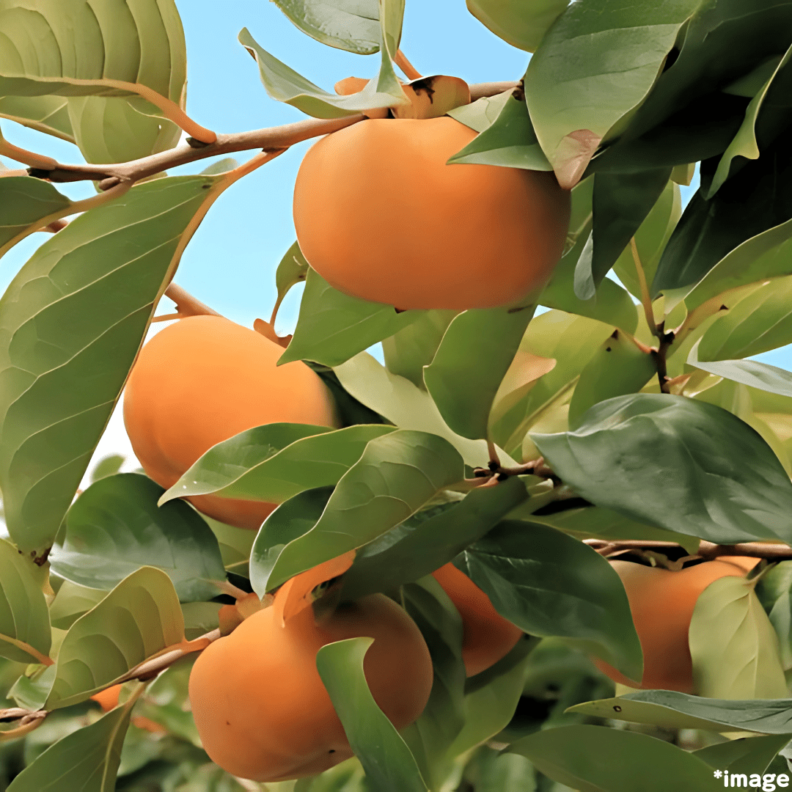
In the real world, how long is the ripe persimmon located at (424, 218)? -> 74 millimetres end to end.
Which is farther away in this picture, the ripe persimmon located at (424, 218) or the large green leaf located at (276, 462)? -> Looks like the large green leaf.
